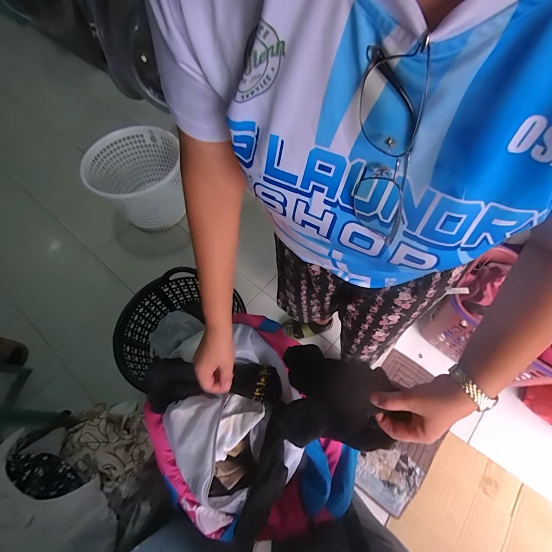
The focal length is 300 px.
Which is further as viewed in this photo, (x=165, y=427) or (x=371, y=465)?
(x=371, y=465)

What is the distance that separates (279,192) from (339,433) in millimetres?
373

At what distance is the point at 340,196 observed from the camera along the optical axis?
258mm

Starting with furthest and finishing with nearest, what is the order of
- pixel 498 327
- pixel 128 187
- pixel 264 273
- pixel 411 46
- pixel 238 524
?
pixel 128 187 > pixel 264 273 > pixel 238 524 > pixel 498 327 > pixel 411 46

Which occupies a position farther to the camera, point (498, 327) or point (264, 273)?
point (264, 273)

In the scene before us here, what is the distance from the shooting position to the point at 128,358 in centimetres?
103.4

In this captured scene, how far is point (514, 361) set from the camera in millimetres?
344

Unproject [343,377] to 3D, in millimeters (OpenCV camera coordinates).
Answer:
(115, 173, 501)

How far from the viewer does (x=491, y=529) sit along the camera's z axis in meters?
0.97

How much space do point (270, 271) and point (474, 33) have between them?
1.24 m

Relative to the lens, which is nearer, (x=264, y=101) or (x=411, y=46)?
(x=411, y=46)

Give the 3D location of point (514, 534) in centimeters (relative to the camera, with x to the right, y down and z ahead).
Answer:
(78.9, 85.7, 95.9)

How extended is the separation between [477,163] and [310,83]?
4.78 inches

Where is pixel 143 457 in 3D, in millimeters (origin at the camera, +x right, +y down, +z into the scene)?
(-291, 399, 638)

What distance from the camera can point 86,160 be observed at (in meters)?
1.37

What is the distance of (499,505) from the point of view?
1.00 metres

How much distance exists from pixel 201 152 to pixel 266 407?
0.45 meters

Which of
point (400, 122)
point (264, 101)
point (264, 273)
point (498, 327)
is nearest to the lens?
point (400, 122)

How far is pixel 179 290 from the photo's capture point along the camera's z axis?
1201 mm

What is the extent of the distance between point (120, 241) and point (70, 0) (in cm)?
158.7

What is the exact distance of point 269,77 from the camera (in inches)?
8.58

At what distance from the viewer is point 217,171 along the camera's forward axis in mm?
375

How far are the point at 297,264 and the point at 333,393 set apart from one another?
0.887 ft
